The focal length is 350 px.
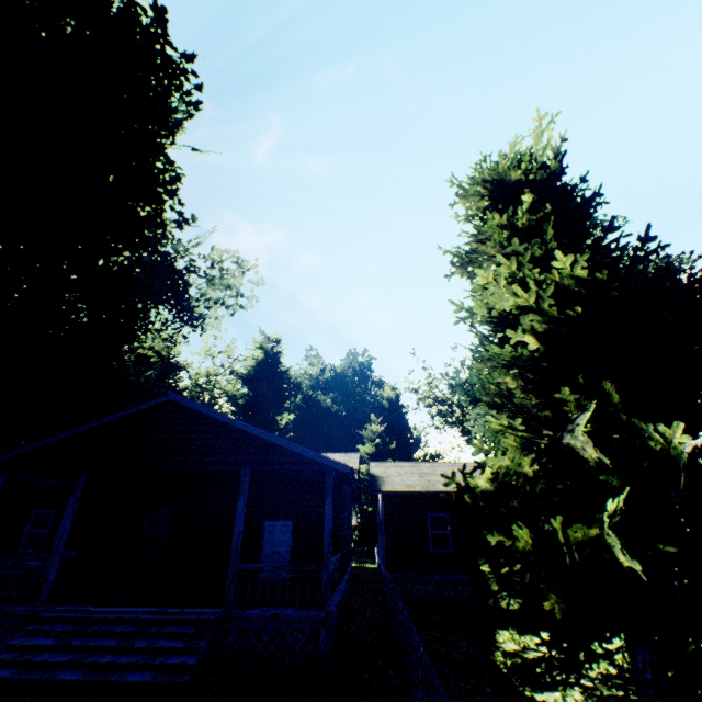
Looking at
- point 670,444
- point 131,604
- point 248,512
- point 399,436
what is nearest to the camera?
point 670,444

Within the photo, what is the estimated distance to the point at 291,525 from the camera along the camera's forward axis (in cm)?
1420

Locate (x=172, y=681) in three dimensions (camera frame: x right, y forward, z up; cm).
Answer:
(-360, 710, -669)

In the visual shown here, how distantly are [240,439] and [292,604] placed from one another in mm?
4876

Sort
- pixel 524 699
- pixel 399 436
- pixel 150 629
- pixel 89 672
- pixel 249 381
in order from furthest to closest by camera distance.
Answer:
pixel 399 436
pixel 249 381
pixel 150 629
pixel 89 672
pixel 524 699

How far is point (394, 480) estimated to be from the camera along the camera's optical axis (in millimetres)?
17953

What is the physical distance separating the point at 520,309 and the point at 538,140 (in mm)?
5418

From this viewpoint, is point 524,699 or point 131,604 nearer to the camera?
point 524,699

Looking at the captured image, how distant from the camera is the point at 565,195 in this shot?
8.19 meters

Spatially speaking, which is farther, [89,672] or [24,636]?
[24,636]

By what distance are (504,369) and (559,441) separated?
91.7 inches

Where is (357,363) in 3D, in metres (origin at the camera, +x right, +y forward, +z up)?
(1.29, 75.06, -2.70)

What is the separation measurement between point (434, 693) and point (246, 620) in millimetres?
6214

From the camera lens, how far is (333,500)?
1455 centimetres

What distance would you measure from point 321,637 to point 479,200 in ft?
40.4

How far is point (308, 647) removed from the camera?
8.55 meters

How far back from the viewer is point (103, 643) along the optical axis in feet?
26.2

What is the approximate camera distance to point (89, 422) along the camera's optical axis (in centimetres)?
1062

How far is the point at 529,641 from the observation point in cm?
1027

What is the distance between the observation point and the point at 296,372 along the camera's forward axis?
68625 mm

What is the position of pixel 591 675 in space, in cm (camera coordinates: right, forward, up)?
(548, 800, -738)

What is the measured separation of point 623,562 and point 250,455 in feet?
29.2

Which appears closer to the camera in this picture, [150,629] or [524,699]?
[524,699]
